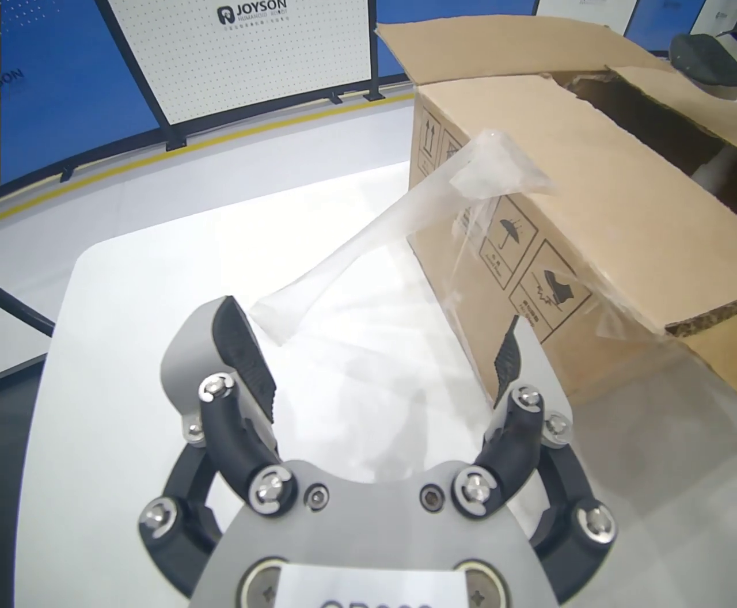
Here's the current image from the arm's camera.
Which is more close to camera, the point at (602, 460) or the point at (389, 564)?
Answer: The point at (389, 564) is closer to the camera.
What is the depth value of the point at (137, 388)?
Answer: About 24.9 centimetres.
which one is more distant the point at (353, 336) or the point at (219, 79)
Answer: The farther one is the point at (219, 79).
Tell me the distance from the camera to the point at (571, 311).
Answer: Roughly 12.3 centimetres.
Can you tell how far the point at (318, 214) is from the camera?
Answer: Somewhere near 37.5 centimetres.
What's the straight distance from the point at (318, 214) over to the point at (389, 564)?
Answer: Roughly 37.8 centimetres in a straight line.
